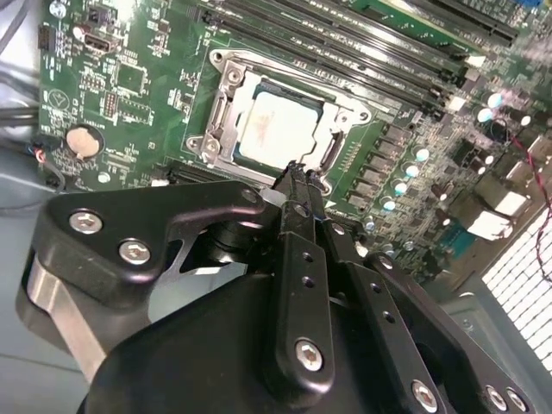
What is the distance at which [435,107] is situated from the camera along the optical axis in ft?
0.65

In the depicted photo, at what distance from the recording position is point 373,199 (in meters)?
0.24

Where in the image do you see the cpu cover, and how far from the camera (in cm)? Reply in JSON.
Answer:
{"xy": [226, 103], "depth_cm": 20.3}

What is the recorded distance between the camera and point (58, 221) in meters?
0.07

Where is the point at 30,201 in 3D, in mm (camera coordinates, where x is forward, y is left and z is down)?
(219, 157, -3)

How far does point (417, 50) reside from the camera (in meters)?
0.19

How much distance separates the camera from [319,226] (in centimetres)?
12.5

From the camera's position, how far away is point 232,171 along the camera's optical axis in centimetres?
23.1

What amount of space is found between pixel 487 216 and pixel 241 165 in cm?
16.1

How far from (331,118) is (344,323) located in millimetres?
147

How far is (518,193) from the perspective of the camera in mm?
209

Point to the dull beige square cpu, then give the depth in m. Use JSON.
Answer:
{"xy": [278, 129], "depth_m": 0.208}

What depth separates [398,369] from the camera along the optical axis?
0.07 m

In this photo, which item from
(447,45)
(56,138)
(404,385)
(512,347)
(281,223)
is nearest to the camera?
(404,385)

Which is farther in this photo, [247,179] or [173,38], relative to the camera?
[247,179]

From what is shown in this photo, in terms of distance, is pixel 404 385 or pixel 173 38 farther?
pixel 173 38

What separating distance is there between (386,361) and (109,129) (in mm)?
212

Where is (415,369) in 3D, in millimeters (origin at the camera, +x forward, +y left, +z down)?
(70, -29, 34)
